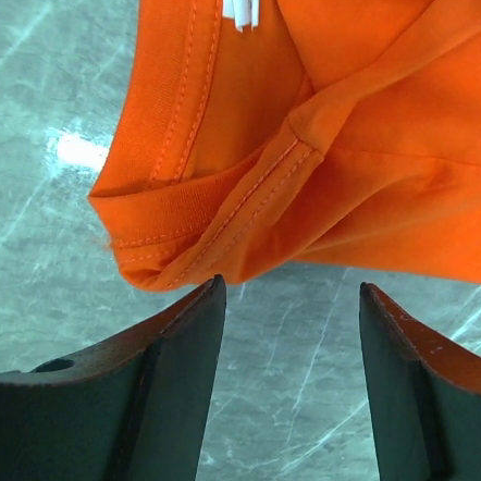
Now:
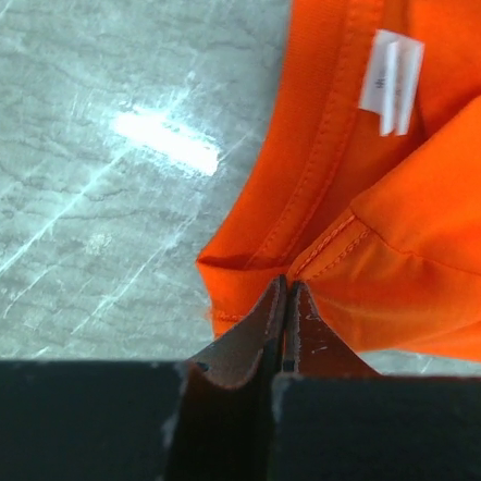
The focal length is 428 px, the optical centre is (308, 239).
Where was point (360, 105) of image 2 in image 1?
[222, 13]
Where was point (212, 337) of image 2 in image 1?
[115, 275]
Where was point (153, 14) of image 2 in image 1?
out of view
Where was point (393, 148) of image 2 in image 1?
[264, 57]
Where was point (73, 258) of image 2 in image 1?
out of view
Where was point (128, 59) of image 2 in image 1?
out of view
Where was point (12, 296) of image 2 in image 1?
out of view
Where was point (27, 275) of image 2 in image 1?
out of view
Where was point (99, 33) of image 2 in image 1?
out of view
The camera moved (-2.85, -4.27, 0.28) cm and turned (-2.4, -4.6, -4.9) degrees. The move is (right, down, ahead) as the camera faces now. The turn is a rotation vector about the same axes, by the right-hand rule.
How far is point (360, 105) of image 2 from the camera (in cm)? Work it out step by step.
Match in image 1: (222, 13)
Lens distortion: small
With the camera's turn undone = (222, 13) rotated by (2.4, 4.6, 4.9) degrees = (276, -13)
Parallax in y = -13 - 105 = -118 px
Pixels from centre = -13 - 239 = -252 px
Depth = (focal length · move down - pixels from centre · move ahead) / parallax = (428 · (-4.27) - (-252) · 0.28) / (-118) = (-1827.56 - (-70.56)) / (-118) = -1757 / (-118) = 14.9 cm
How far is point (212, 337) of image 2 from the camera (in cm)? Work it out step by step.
Match in image 1: (115, 275)
Lens distortion: small
With the camera's turn undone = (115, 275) rotated by (2.4, 4.6, 4.9) degrees = (154, 242)
Parallax in y = 242 - 337 = -95 px
Pixels from centre = 242 - 239 = 3 px
Depth = (focal length · move down - pixels from centre · move ahead) / parallax = (428 · (-4.27) - 3 · 0.28) / (-95) = (-1827.56 - 0.84) / (-95) = -1828.4 / (-95) = 19.2 cm
